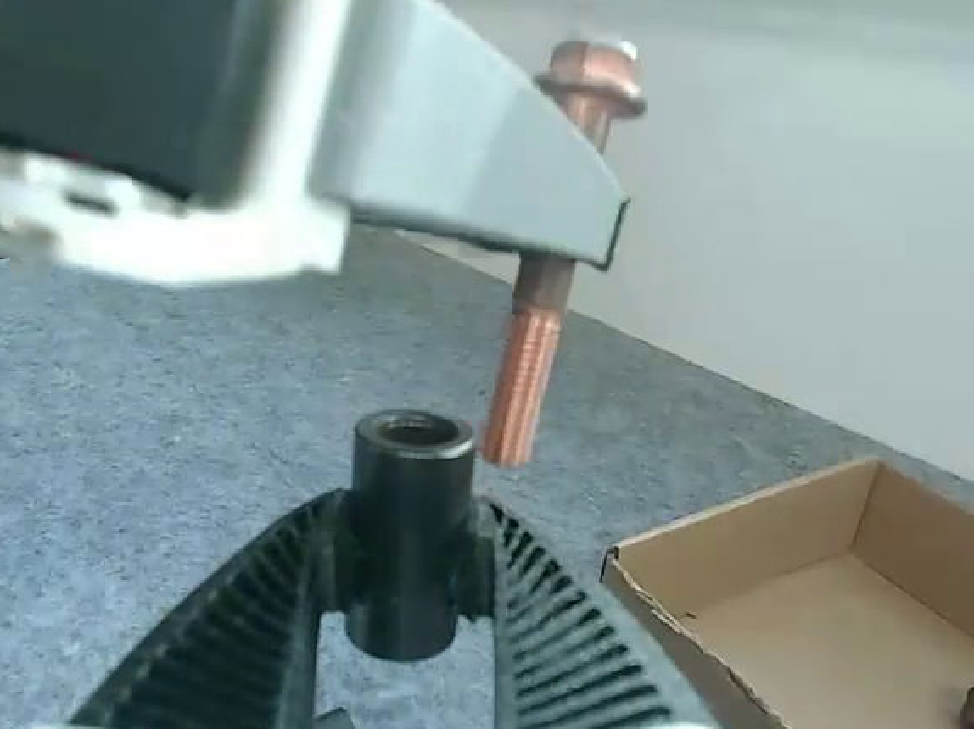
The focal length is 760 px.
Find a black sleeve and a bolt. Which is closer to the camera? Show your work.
Black sleeve: pixel (409, 529), depth ≈ 10.9 cm
Bolt: pixel (543, 307), depth ≈ 13.6 cm
Comparison: 10.9 < 13.6
Closer to the camera: black sleeve
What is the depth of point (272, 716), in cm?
8.0
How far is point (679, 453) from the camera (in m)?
0.421
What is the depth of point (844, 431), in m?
0.458
